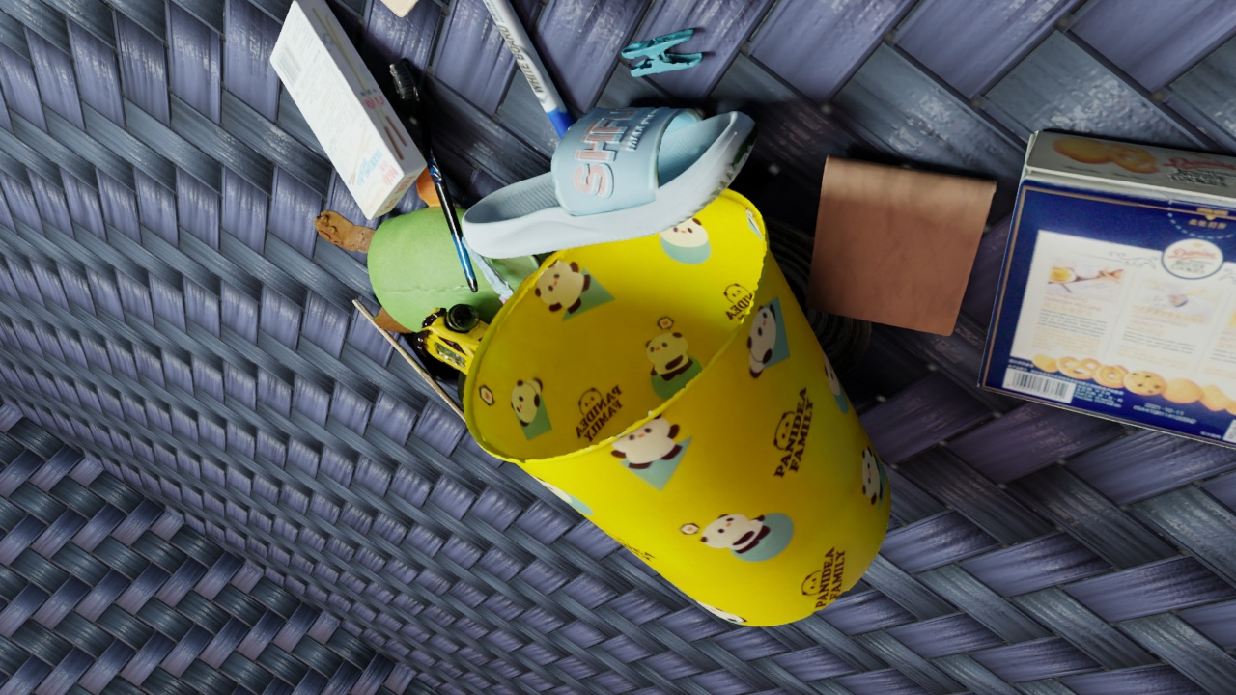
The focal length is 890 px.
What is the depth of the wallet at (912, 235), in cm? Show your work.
Opposite edges: (814, 230), (977, 254)
Actual size: about 10.5 cm
Size in pixels = sqrt((977 - 814)^2 + (254 - 230)^2) = 165 px
Distance from the camera = focal length * actual size / size in pixels = 890 * 10.5 / 165 = 56.6 cm
